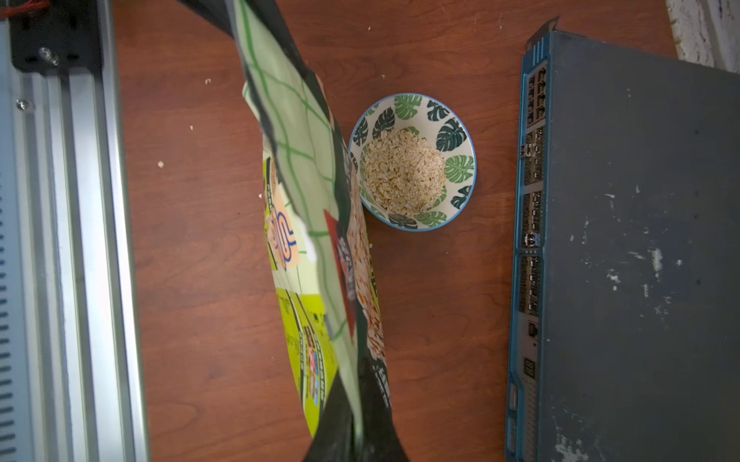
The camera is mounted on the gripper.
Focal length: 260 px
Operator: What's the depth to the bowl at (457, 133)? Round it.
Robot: 25 cm
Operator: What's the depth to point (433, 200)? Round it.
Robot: 27 cm
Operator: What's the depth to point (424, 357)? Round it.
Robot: 28 cm
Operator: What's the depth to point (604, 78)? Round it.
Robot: 29 cm
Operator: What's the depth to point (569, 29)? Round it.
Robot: 34 cm
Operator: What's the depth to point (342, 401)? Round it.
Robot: 6 cm
